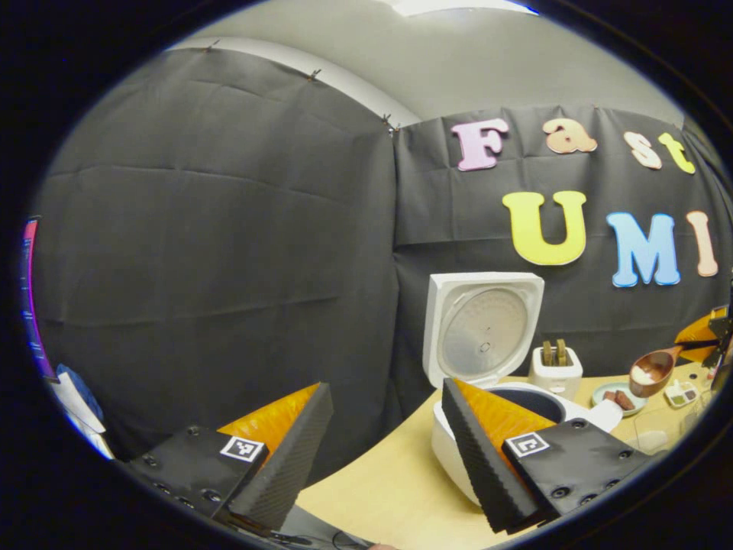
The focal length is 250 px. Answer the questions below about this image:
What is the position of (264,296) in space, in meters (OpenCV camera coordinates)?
(-0.304, 0.070, 0.678)

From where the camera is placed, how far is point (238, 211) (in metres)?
0.614

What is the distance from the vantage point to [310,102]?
79.8 centimetres

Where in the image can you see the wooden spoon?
(651, 371)

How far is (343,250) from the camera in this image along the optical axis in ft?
3.102

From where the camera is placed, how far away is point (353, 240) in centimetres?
98.3

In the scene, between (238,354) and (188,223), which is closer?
(188,223)

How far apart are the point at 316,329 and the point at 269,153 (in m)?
0.704

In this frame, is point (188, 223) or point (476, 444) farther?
point (188, 223)

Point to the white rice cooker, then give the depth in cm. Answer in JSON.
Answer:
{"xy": [483, 328], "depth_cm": 42.2}

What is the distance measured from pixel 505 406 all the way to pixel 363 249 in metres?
0.957

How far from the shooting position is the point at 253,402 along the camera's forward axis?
0.594 meters

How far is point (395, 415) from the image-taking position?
3.586ft

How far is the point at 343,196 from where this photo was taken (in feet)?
3.122

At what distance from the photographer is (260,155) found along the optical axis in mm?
653

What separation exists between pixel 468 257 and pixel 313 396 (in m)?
0.951

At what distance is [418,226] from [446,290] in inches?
31.64

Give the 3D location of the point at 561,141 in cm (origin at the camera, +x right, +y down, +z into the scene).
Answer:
(82.9, -66.8, 64.1)

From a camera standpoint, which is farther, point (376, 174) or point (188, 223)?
point (376, 174)
